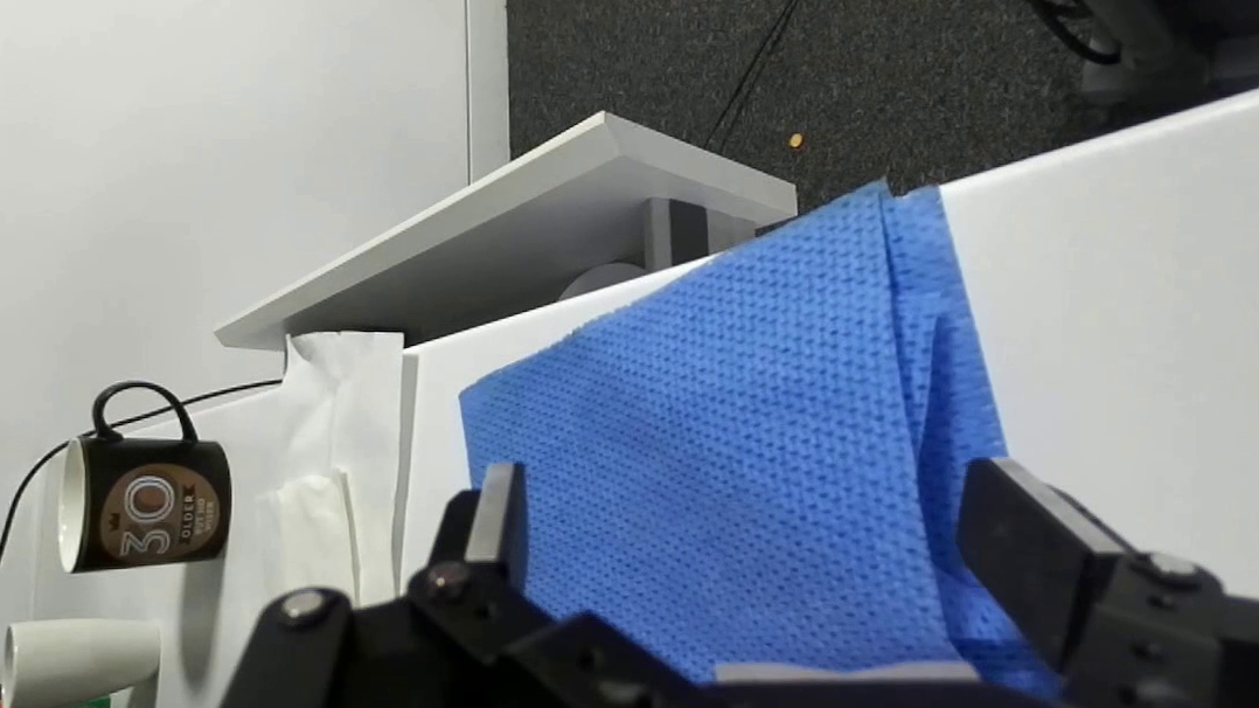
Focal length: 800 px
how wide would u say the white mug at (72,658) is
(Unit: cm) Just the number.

6.4

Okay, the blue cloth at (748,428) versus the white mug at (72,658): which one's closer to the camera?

blue cloth

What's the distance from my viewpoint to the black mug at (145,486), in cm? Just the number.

52.0

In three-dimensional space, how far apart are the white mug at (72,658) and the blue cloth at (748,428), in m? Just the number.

0.629

